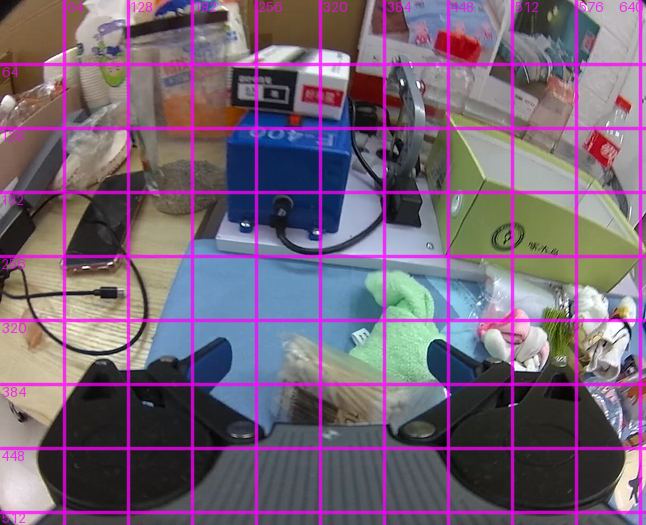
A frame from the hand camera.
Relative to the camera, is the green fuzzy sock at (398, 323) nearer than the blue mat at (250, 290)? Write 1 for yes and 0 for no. 1
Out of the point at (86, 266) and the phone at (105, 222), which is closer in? Looks like the point at (86, 266).
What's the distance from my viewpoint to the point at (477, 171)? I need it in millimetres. I'd estimate 212 mm.
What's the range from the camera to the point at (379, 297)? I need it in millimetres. I'd estimate 205 mm.
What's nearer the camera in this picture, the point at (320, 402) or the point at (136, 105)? It's the point at (320, 402).
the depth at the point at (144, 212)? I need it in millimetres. Its depth is about 273 mm.
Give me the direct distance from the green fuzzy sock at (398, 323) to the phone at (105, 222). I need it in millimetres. The distance is about 293 mm.
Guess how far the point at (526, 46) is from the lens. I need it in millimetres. I'd say 296 mm.
